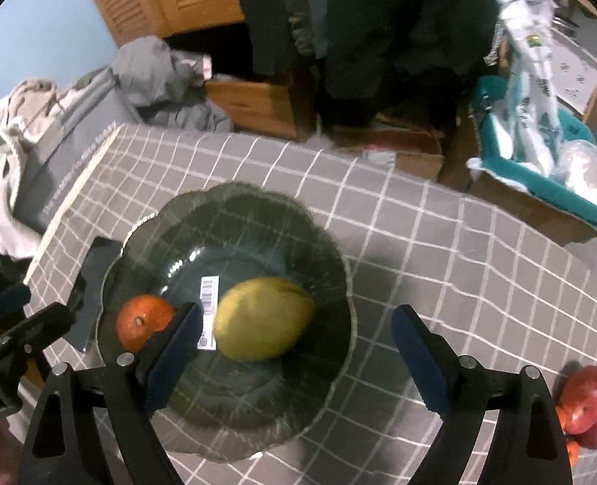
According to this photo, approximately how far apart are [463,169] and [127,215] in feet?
1.833

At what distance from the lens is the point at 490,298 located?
0.178m

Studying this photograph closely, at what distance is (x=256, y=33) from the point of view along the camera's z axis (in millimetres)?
390

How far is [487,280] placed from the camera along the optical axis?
0.601ft

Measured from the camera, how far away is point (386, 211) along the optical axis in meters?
0.234

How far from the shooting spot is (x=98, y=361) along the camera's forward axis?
0.698 feet

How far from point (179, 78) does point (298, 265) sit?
0.665 meters

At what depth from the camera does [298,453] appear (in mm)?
160

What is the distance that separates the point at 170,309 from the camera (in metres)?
0.212

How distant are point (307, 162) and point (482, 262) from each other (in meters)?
0.204

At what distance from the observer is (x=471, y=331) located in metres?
0.169

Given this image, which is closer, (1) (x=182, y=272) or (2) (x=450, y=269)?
(2) (x=450, y=269)

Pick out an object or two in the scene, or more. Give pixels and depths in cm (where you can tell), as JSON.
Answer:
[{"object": "yellow-green mango", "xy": [264, 317], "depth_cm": 16.3}, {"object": "dark green glass bowl", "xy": [265, 214]}]

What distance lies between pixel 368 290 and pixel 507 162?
0.956ft

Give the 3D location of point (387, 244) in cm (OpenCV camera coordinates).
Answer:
(8.1, 0.2, 22.6)

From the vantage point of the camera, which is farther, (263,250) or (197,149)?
(197,149)

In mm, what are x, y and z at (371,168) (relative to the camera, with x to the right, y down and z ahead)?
(75, -76, 253)

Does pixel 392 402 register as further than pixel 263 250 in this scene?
No
